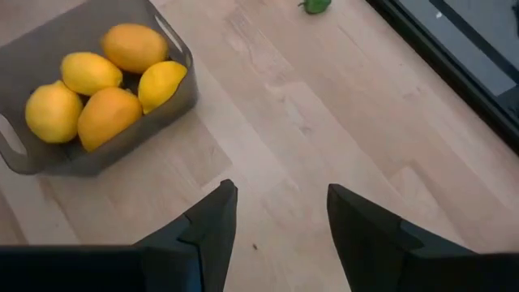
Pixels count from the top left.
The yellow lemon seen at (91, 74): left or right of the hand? left
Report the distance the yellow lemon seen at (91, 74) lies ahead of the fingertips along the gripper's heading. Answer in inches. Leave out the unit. 8.0
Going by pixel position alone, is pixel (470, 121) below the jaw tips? no
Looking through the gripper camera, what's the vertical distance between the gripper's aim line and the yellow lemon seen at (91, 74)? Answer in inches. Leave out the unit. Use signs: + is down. -1.2
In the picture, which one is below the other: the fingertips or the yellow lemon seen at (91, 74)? the fingertips
